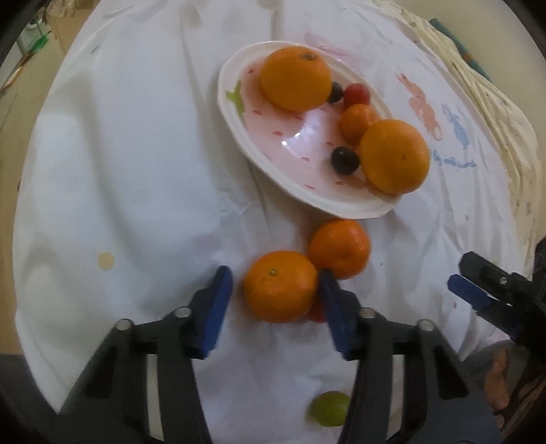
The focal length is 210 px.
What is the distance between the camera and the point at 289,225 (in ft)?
0.465

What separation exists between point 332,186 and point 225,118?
0.315 feet

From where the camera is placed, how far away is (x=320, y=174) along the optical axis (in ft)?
0.545

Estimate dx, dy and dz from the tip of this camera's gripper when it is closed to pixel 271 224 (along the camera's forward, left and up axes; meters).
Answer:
(0.007, 0.002, 0.031)

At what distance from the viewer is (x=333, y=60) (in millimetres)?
186

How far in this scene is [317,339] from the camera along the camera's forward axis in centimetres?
13.1

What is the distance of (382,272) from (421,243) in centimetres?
6.0

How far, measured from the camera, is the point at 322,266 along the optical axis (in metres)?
0.129

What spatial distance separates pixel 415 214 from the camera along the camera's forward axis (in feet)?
0.597

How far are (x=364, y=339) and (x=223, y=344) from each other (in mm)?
83

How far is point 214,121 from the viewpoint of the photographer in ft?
0.433

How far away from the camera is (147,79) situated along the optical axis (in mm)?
112

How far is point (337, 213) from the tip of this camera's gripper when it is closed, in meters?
0.056

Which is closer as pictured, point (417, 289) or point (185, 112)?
point (185, 112)

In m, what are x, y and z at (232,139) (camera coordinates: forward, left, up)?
(0.134, 0.029, 0.054)

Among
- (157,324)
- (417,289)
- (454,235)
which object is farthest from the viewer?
(454,235)

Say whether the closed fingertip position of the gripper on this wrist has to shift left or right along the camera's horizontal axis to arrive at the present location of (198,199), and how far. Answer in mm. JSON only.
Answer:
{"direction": "left", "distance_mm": 45}

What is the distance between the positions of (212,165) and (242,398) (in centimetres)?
15.5

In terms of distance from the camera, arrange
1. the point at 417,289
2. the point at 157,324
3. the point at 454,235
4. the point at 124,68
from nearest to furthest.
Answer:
the point at 157,324 < the point at 124,68 < the point at 417,289 < the point at 454,235

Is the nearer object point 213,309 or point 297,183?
point 213,309

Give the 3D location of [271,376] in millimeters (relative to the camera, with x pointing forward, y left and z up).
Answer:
(112, 2, -105)

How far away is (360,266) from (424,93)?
393mm

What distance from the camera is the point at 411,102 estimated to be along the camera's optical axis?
0.788 ft

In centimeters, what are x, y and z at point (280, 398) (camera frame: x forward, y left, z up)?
(10.8, -0.4, -12.5)

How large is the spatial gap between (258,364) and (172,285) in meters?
0.074

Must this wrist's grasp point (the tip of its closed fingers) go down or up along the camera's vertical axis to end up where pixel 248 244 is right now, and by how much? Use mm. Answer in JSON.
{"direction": "up", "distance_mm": 19}
